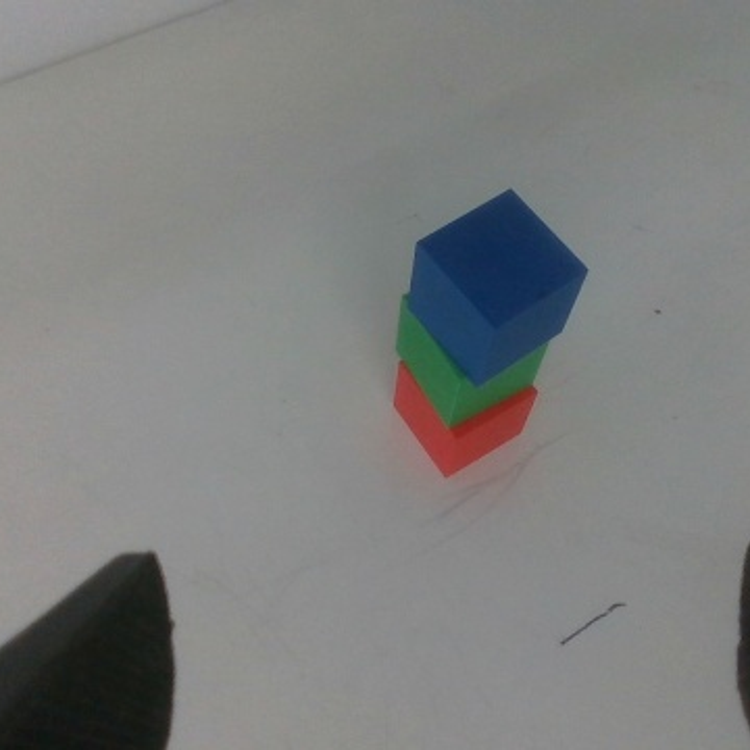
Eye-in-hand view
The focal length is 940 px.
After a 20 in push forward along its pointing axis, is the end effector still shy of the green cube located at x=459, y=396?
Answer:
No
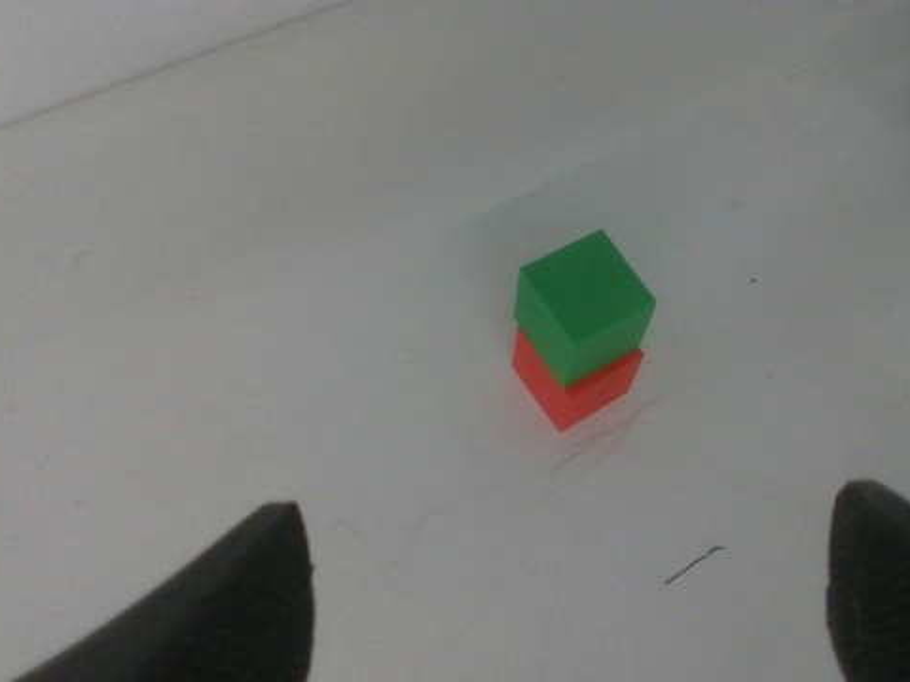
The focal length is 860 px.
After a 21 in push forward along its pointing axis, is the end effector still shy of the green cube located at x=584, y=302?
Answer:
No
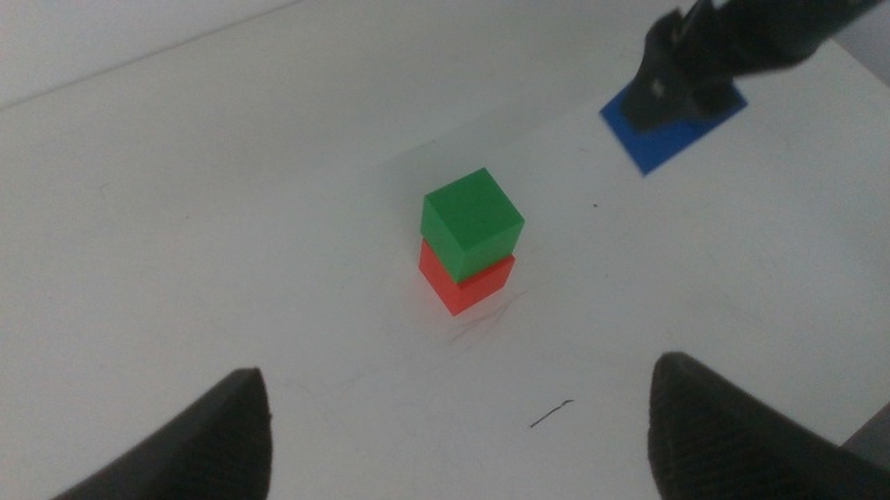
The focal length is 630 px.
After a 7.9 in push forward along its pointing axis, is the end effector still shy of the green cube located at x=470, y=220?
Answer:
Yes
